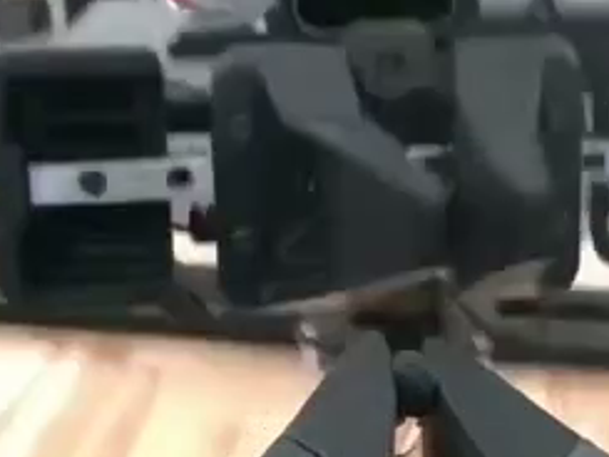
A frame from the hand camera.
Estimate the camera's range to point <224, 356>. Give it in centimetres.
51.7
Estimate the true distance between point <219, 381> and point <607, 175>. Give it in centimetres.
33.8
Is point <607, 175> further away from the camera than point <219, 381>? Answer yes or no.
No
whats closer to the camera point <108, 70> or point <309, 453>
point <309, 453>
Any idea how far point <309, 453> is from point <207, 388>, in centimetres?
42.8
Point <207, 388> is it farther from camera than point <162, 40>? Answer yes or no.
No
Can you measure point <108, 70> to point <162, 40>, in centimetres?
86.9
